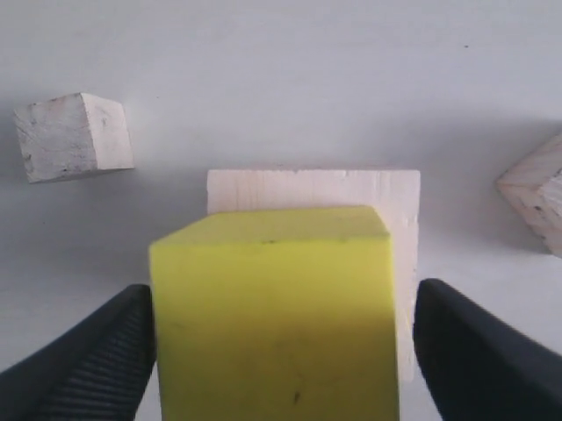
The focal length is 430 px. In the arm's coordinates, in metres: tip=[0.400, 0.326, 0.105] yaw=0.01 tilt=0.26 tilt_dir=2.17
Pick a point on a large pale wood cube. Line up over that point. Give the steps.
Large pale wood cube: pixel (531, 184)
Spot straight below the gripper: (284, 315)
Gap right in the image ≈ 0.097 m
Gap up in the image ≈ 0.030 m
Image right, in the arm's axes = (cos(yaw), sin(yaw)) = (cos(0.01), sin(0.01)) = (1.000, 0.010)
Image up, in the arm's axes = (-sin(yaw), cos(yaw)) = (-0.010, 1.000)
Move = gap right × image right + gap up × image up = 0.097 × (1.000, 0.010) + 0.030 × (-0.010, 1.000) = (0.097, 0.031) m
Goal = tip + move = (0.400, 0.326) + (0.097, 0.031) = (0.497, 0.357) m
Length of the move = √(0.097² + 0.031²) = 0.102 m
Lined up before the move (within 0.02 m)? 0.102 ≥ 0.02, so no
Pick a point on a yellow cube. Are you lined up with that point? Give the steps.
Yellow cube: pixel (274, 300)
Spot straight below the gripper: (284, 315)
Gap right in the image ≈ 0.000 m
Gap up in the image ≈ 0.011 m
Image right, in the arm's axes = (cos(yaw), sin(yaw)) = (cos(0.01), sin(0.01)) = (1.000, 0.010)
Image up, in the arm's axes = (-sin(yaw), cos(yaw)) = (-0.010, 1.000)
Move = gap right × image right + gap up × image up = 0.000 × (1.000, 0.010) + 0.011 × (-0.010, 1.000) = (0.000, 0.011) m
Goal = tip + move = (0.400, 0.326) + (0.000, 0.011) = (0.400, 0.337) m
Length of the move = √(0.000² + 0.011²) = 0.011 m
Lined up (within 0.02 m)? 0.011 < 0.02, so yes
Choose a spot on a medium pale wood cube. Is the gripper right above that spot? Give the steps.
Medium pale wood cube: pixel (73, 136)
Spot straight below the gripper: (284, 315)
Gap right in the image ≈ -0.116 m
Gap up in the image ≈ 0.045 m
Image right, in the arm's axes = (cos(yaw), sin(yaw)) = (cos(0.01), sin(0.01)) = (1.000, 0.010)
Image up, in the arm's axes = (-sin(yaw), cos(yaw)) = (-0.010, 1.000)
Move = gap right × image right + gap up × image up = -0.116 × (1.000, 0.010) + 0.045 × (-0.010, 1.000) = (-0.116, 0.044) m
Goal = tip + move = (0.400, 0.326) + (-0.116, 0.044) = (0.284, 0.370) m
Length of the move = √((-0.116)² + 0.044²) = 0.124 m
Lined up (within 0.02 m)? 0.124 ≥ 0.02, so no
